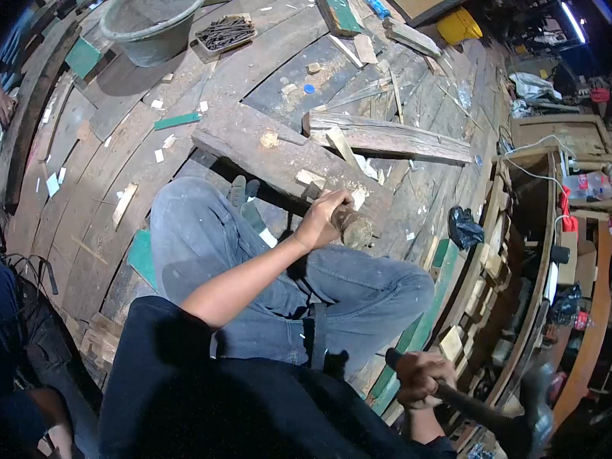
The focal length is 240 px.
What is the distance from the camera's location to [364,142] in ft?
2.174

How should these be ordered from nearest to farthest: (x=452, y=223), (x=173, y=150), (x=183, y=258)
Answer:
(x=183, y=258), (x=173, y=150), (x=452, y=223)

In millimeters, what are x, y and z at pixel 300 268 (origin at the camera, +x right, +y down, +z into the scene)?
(-14, 90, 529)

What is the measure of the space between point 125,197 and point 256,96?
452 millimetres

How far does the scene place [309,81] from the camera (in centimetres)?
63.7

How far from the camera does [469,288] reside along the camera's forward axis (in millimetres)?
900

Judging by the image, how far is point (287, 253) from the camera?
0.385m

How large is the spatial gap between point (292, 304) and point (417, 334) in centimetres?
61.8

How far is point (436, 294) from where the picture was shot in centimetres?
85.8

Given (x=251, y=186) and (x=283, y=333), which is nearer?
(x=283, y=333)

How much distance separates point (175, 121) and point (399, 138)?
710mm

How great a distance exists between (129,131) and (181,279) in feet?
1.473

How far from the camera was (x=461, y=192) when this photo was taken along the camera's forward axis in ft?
3.313

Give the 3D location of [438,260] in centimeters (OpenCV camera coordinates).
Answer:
(56.2, 13.7, 87.8)

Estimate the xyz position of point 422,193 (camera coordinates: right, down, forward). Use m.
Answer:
(0.468, -0.142, 0.856)

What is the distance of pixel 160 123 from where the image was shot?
1.592 feet

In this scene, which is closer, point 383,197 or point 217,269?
point 217,269

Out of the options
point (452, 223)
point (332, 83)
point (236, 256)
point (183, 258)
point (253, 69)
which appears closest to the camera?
point (183, 258)

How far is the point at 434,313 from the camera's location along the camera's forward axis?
865mm

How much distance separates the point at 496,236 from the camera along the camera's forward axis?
1024 millimetres

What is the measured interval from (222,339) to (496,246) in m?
1.385

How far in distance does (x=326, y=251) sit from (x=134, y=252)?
474 mm

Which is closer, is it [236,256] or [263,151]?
[236,256]
